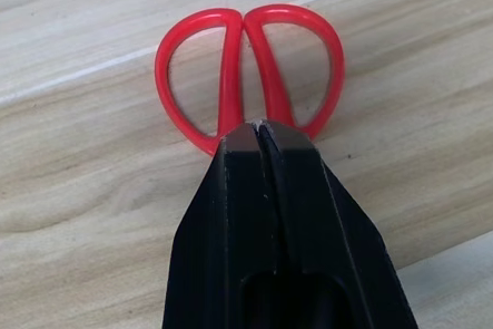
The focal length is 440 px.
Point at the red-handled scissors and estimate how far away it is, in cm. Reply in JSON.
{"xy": [278, 108], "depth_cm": 19.4}
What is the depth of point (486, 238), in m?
0.155
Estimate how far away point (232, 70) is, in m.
0.210
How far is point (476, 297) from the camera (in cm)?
14.5
